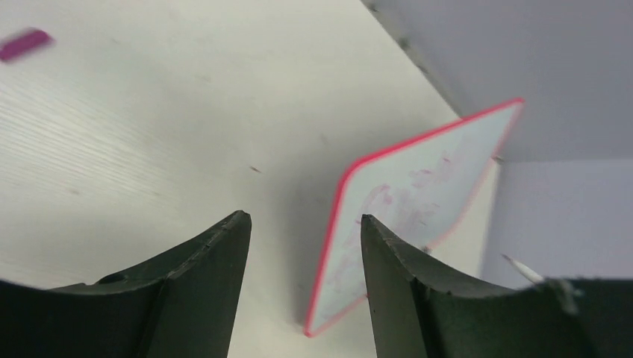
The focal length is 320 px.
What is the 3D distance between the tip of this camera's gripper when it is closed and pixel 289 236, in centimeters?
31.9

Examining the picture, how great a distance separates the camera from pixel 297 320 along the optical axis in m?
0.471

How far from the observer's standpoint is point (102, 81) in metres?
0.318

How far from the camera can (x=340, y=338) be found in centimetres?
52.7

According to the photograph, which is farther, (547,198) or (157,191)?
(547,198)

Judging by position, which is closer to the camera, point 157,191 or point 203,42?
point 157,191

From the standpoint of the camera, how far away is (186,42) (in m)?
0.370

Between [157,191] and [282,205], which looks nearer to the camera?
[157,191]

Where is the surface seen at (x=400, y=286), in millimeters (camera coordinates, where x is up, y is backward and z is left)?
(-24, -76, -20)

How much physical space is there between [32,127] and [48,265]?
0.410ft

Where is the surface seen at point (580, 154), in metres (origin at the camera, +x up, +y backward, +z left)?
(0.072, -0.804, -0.669)

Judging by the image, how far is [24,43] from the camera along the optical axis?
0.923 feet

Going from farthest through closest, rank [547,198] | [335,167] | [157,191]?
[547,198]
[335,167]
[157,191]

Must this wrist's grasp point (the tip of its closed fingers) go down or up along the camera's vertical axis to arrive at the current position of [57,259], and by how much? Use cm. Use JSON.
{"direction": "down", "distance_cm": 5.3}

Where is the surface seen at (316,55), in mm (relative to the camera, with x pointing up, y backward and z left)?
(196, -494, -3)

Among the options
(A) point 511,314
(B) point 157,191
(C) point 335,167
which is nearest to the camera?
(A) point 511,314

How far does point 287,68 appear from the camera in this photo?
460 millimetres

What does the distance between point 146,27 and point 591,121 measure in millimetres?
851

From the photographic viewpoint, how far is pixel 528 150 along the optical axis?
876 mm

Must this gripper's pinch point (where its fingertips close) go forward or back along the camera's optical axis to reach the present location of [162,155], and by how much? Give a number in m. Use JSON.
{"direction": "forward", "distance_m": 0.203}

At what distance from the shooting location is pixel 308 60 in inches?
19.05

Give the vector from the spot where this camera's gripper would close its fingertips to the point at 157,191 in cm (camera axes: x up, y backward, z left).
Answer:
(0.8, -20.1, 16.7)

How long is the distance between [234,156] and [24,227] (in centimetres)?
21.3

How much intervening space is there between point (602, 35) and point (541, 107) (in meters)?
0.216

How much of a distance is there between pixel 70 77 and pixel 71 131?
51 millimetres

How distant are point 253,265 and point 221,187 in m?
0.112

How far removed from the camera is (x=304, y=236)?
47.9 cm
